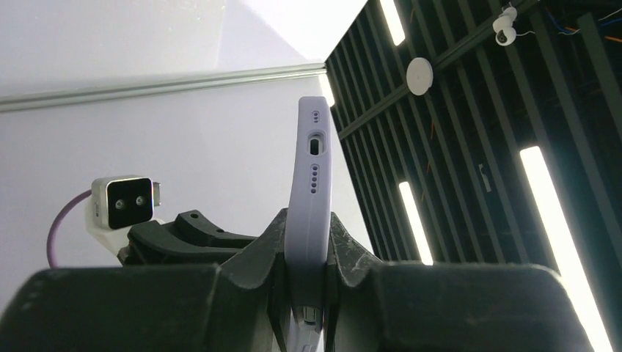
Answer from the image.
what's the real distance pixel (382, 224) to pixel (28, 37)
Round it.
2.9 meters

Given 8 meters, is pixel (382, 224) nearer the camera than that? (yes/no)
yes

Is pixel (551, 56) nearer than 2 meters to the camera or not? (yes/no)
yes

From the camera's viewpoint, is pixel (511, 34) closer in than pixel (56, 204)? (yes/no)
no

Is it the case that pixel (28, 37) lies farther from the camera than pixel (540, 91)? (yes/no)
no

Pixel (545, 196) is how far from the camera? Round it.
1.6 meters

